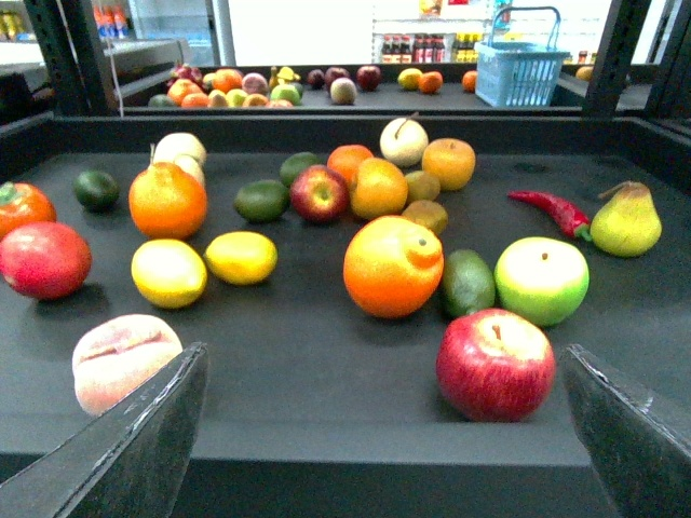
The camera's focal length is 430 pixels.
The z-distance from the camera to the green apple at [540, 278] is 39 cm.
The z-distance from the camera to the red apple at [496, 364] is 28 cm.
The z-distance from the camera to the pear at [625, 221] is 52 cm.
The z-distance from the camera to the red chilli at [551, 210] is 63 cm.
